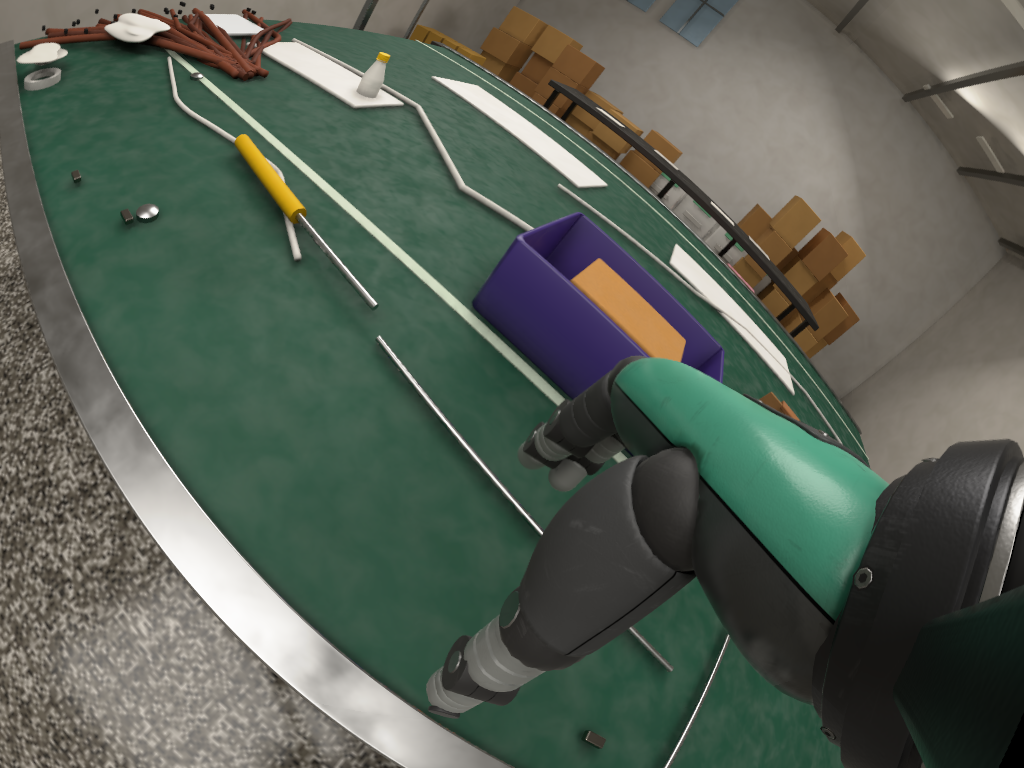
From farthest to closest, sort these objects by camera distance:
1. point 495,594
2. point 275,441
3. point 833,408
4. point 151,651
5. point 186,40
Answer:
point 833,408 > point 186,40 > point 151,651 > point 495,594 > point 275,441

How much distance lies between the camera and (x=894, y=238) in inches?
173.69

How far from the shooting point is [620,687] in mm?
366

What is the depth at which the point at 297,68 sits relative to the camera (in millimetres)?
798

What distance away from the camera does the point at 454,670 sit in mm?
130

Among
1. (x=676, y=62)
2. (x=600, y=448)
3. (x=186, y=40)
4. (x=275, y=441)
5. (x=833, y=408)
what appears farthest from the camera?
(x=676, y=62)

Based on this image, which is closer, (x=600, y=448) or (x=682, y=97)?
(x=600, y=448)

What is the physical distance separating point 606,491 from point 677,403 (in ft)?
0.10

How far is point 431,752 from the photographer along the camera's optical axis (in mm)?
241

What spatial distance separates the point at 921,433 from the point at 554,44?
6.81 meters

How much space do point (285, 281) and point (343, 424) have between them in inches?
7.74

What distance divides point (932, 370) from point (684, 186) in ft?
16.20

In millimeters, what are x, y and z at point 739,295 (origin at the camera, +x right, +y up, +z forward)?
(991, 386, 1680)

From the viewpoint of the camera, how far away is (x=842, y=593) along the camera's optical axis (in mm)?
49

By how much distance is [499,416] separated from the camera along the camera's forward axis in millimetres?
508

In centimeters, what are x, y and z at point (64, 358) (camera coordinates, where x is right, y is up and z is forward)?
(-39.9, 2.3, 23.7)

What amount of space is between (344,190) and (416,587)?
58.6cm

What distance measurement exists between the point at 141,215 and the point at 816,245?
5.69m

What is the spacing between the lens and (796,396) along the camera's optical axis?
133.8 cm

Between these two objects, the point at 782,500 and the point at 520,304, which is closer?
the point at 782,500

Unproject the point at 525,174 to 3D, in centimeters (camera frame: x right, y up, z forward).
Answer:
(3.7, 56.7, 107.7)

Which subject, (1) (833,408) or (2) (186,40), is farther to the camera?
(1) (833,408)

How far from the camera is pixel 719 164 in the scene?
17.420ft
